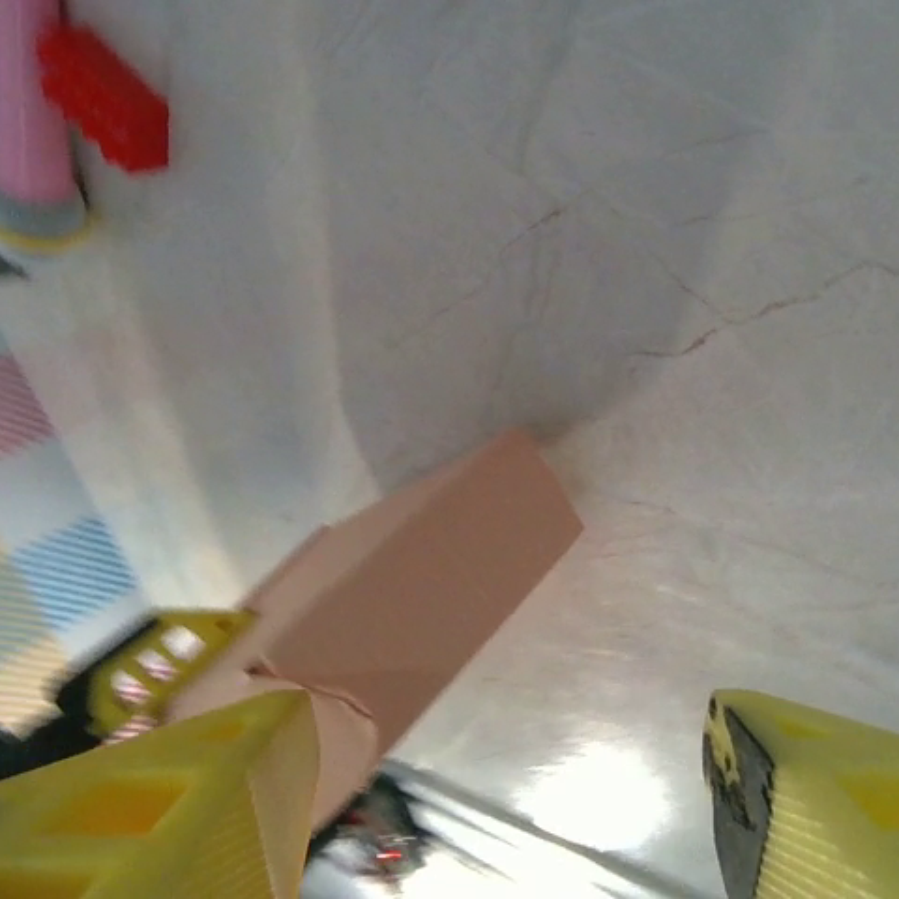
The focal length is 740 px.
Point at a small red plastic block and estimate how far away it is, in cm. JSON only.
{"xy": [96, 88], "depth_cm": 30.6}
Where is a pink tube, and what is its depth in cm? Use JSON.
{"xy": [29, 145], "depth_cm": 35.4}
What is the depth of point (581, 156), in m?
0.193
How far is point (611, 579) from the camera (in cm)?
25.7
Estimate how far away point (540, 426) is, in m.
0.248
